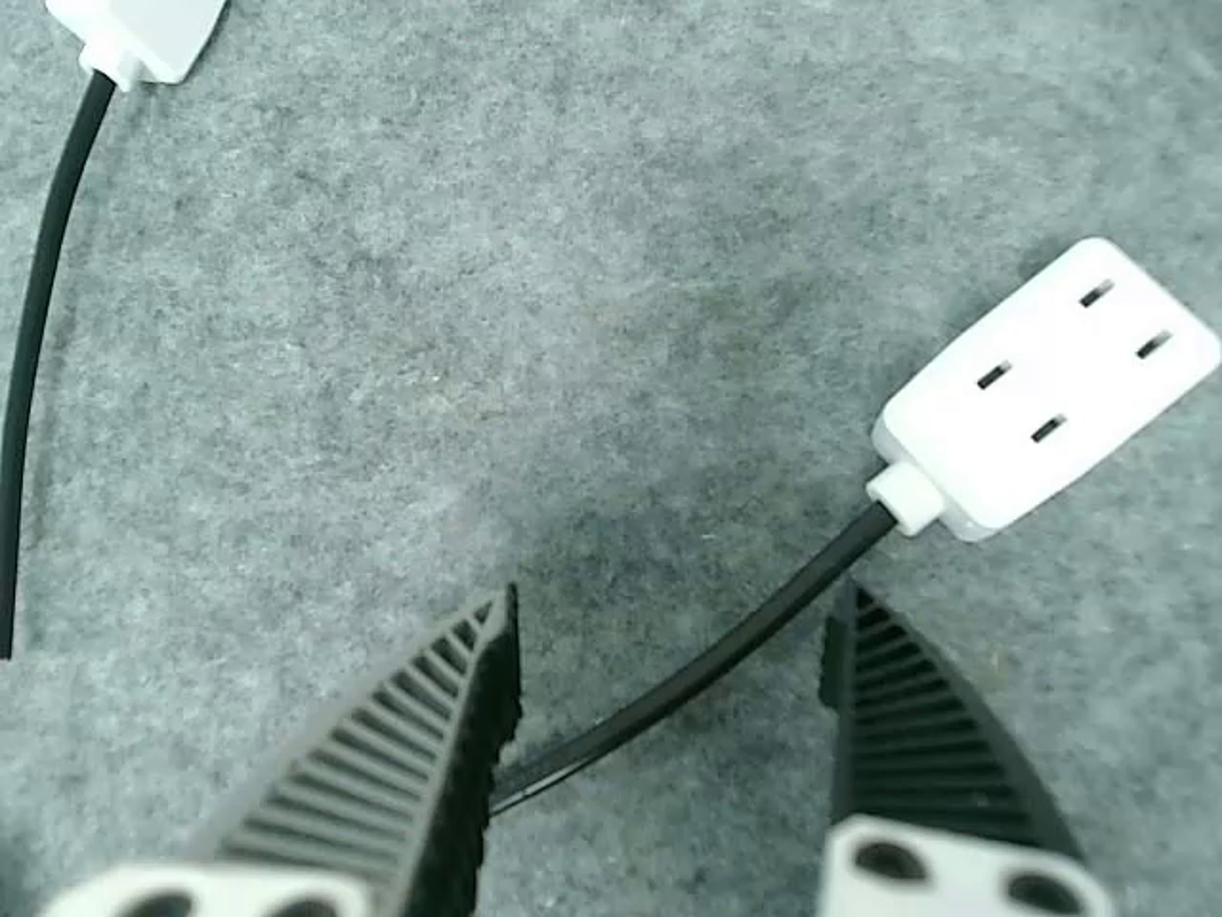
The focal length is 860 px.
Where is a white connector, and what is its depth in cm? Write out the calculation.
Location: (1037, 392)
Opposite edges: (890, 510), (1165, 291)
Span in the image = √((1165 - 890)² + (510 - 291)²) = 352 px
Actual span ≈ 5.7 cm
Depth = focal length × actual span / span in the image = 860 × 5.7 / 352 = 13.9 cm
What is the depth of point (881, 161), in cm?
18.2
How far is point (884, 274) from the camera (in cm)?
17.5
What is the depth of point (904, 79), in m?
0.186
